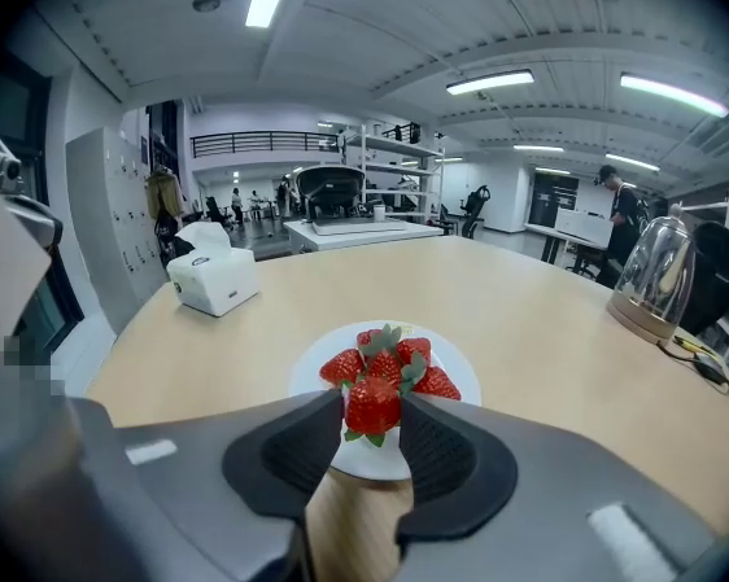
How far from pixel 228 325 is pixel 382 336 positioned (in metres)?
0.21

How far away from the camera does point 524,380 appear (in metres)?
0.14

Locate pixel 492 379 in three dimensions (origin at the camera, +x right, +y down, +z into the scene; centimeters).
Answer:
(11.5, 8.0, 14.8)

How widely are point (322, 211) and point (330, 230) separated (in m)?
0.27

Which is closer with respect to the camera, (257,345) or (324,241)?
(257,345)

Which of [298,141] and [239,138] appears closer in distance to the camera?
[239,138]

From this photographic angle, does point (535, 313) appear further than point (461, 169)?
No

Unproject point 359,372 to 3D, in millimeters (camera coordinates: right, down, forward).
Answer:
(-4, 58, 134)

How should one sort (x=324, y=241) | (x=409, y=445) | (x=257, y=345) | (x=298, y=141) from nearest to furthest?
(x=409, y=445) < (x=257, y=345) < (x=324, y=241) < (x=298, y=141)

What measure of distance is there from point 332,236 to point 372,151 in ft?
9.84

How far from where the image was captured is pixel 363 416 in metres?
0.09

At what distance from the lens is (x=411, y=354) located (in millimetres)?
143

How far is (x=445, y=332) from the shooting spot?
8.36 inches

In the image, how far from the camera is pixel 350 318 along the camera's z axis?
24.5 cm

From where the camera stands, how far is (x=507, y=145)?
11.769 ft

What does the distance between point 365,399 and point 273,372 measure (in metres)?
0.11

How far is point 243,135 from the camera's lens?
15.196ft

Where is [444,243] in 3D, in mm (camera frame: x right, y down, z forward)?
(271, -165, 630)

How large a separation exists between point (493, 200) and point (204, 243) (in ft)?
21.51

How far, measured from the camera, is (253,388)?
0.15 meters

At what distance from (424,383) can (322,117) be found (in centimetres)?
749.9

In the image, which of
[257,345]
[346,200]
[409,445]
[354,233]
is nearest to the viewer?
[409,445]

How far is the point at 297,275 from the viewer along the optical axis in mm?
385
